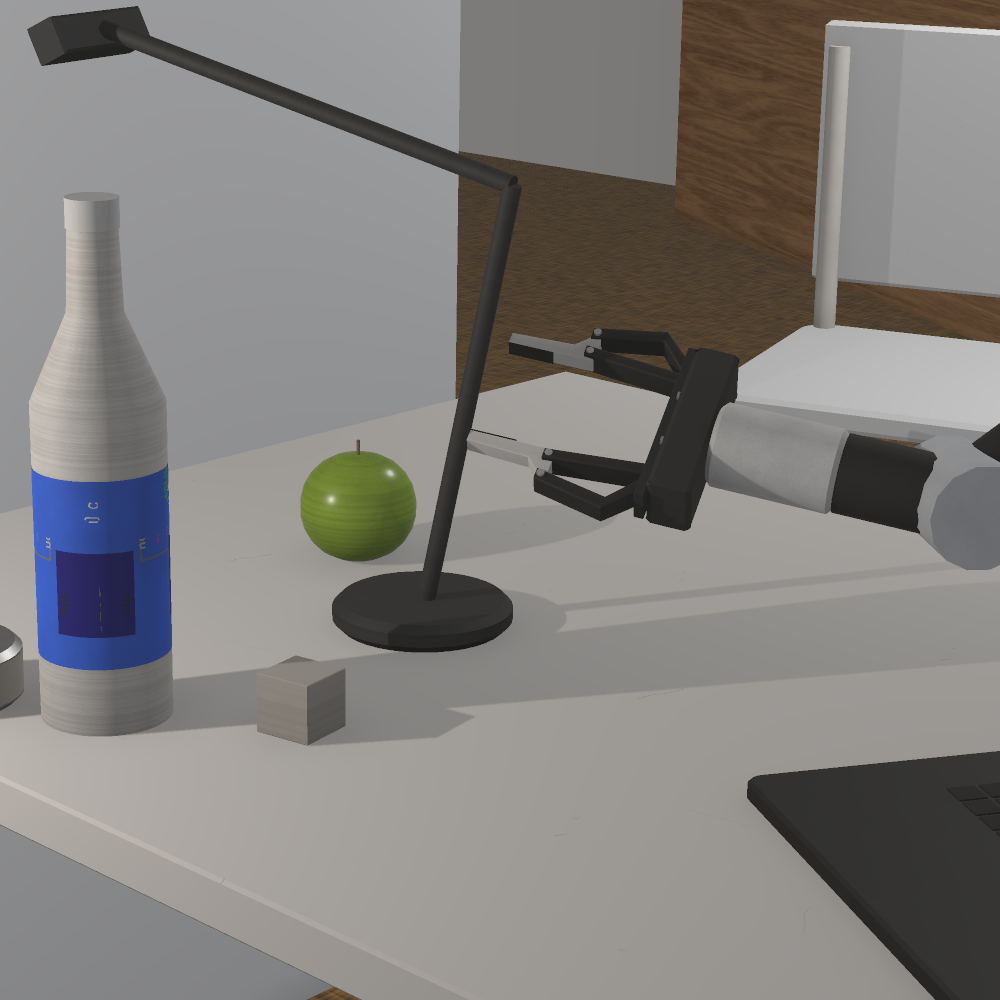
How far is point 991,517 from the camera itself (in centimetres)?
133.7

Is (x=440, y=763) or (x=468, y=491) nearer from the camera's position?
(x=440, y=763)

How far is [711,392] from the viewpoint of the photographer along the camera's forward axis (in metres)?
1.40

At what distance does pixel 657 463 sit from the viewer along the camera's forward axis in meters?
1.37

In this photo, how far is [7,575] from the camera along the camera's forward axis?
64.83 inches

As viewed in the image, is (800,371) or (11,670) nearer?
(11,670)

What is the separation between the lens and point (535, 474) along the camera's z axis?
138.2 centimetres

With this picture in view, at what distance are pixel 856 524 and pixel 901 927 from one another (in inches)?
26.69

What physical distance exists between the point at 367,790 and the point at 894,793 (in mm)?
281

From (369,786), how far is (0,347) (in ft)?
2.46

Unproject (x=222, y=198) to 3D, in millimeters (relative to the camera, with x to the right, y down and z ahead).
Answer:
(-236, -256, 2074)

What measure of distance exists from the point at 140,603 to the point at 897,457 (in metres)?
0.43

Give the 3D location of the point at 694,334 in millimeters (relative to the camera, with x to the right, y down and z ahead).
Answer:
(412, -351, 5169)

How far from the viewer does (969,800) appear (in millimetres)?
1286

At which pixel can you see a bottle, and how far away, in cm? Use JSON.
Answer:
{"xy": [100, 500], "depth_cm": 133.9}

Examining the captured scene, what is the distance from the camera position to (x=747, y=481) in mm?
1377

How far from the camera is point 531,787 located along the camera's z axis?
4.337 feet

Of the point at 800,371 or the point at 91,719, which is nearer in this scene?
the point at 91,719
